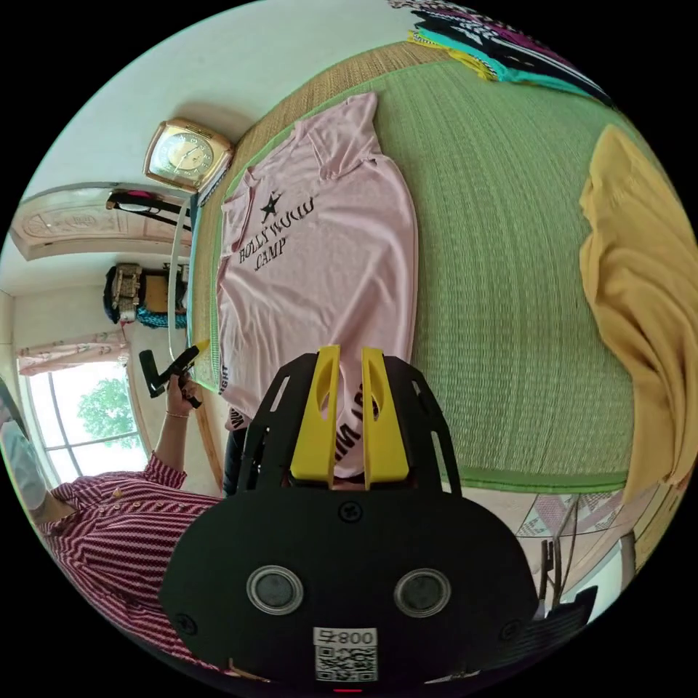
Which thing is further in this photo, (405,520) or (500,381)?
(500,381)

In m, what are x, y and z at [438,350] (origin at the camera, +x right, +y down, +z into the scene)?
(0.083, -0.005, 0.187)

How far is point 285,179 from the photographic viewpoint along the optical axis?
0.996 feet

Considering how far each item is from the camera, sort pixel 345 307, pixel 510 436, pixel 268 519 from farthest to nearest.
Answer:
pixel 345 307 → pixel 510 436 → pixel 268 519

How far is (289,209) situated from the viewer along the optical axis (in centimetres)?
30.5

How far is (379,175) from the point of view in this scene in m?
0.206

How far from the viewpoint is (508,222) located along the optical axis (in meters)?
0.140

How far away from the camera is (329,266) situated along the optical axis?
0.270 m

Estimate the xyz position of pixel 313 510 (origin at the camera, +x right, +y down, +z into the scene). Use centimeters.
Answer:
(-1.0, 4.1, 4.4)

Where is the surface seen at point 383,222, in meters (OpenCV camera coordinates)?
(0.038, -0.159, 0.214)

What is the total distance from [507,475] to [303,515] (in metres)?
0.210

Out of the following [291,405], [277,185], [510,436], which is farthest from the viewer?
[277,185]

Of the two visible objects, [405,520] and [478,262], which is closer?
[405,520]

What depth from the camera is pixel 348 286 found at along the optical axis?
25.3cm

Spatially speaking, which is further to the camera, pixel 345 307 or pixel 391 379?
pixel 345 307

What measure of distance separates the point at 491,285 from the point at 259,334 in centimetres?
37.7

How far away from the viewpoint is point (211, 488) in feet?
7.904

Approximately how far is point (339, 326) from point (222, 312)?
0.400 metres

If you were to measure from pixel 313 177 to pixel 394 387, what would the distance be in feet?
1.228

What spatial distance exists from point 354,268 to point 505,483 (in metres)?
0.300

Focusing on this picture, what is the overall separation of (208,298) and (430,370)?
686 mm

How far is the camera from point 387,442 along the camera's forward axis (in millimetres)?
69

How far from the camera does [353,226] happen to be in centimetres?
23.9
